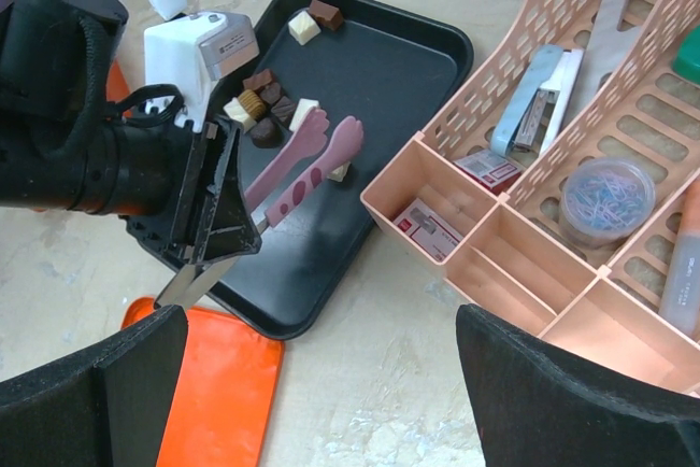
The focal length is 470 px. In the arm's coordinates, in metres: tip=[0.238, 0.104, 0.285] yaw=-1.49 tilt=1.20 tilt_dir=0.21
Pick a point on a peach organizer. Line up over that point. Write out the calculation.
Peach organizer: at (508, 248)
Where the gripper would land: (425, 367)
Error right in the image ~ 0.077 m
Error up in the image ~ 0.094 m
Image right, in the arm's axes = (cos(yaw), sin(yaw)) = (cos(-1.49), sin(-1.49)) = (0.081, -0.997)
Image up, in the arm's axes = (-sin(yaw), cos(yaw)) = (0.997, 0.081)
Move = error right * image right + error up * image up = 0.077 * (0.081, -0.997) + 0.094 * (0.997, 0.081) = (0.100, -0.069) m
Goal = tip + move = (0.238, 0.104) + (0.100, -0.069) = (0.338, 0.035) m
Length of the move = sqrt(0.100**2 + (-0.069)**2) = 0.121 m
Lined up to begin with (within 0.02 m)? 0.121 >= 0.02, so no
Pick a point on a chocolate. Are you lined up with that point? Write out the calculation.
Chocolate: at (263, 133)
Where the gripper would land: (425, 367)
Error right in the image ~ -0.147 m
Error up in the image ~ 0.241 m
Image right, in the arm's axes = (cos(yaw), sin(yaw)) = (cos(-1.49), sin(-1.49)) = (0.081, -0.997)
Image up, in the arm's axes = (-sin(yaw), cos(yaw)) = (0.997, 0.081)
Move = error right * image right + error up * image up = -0.147 * (0.081, -0.997) + 0.241 * (0.997, 0.081) = (0.228, 0.166) m
Goal = tip + move = (0.238, 0.104) + (0.228, 0.166) = (0.466, 0.270) m
Length of the move = sqrt(0.228**2 + 0.166**2) = 0.282 m
Lined up (within 0.02 m)? 0.282 >= 0.02, so no
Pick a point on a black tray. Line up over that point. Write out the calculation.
Black tray: at (384, 69)
Where the gripper would land: (425, 367)
Error right in the image ~ -0.020 m
Error up in the image ~ 0.300 m
Image right, in the arm's axes = (cos(yaw), sin(yaw)) = (cos(-1.49), sin(-1.49)) = (0.081, -0.997)
Image up, in the arm's axes = (-sin(yaw), cos(yaw)) = (0.997, 0.081)
Move = error right * image right + error up * image up = -0.020 * (0.081, -0.997) + 0.300 * (0.997, 0.081) = (0.297, 0.044) m
Goal = tip + move = (0.238, 0.104) + (0.297, 0.044) = (0.535, 0.148) m
Length of the move = sqrt(0.297**2 + 0.044**2) = 0.300 m
Lined up to begin with (within 0.02 m)? 0.300 >= 0.02, so no
